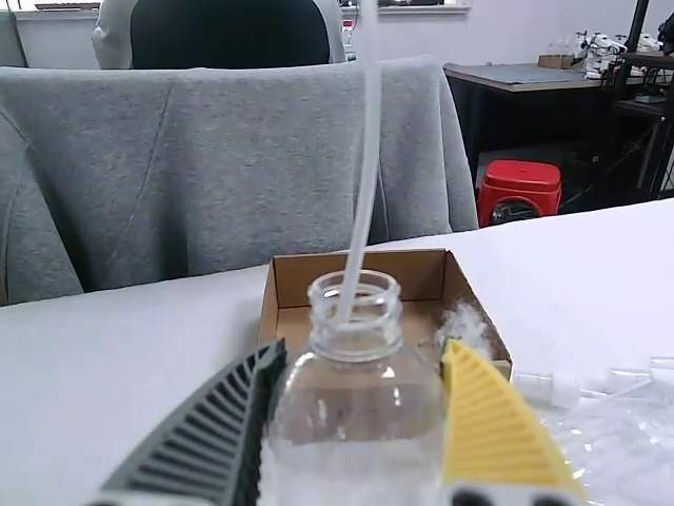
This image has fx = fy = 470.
Question: Looking at this photo, is the spot at pixel (73,89) or the spot at pixel (333,389) farther from where the picture was taken?
Answer: The spot at pixel (73,89).

Question: Looking at this photo, is the spot at pixel (372,463) or the spot at pixel (619,46) farther from where the picture was taken?
Answer: The spot at pixel (619,46).

Question: Looking at this photo, is the spot at pixel (665,153) or the spot at pixel (320,350) farther from where the picture was taken?
Answer: The spot at pixel (665,153).

Question: Give me the range from the camera to the spot at pixel (635,361).
Answer: 354 mm.

Question: Now find how far the spot at pixel (665,153) is from the spot at pixel (333,389).
Answer: 2008 mm.

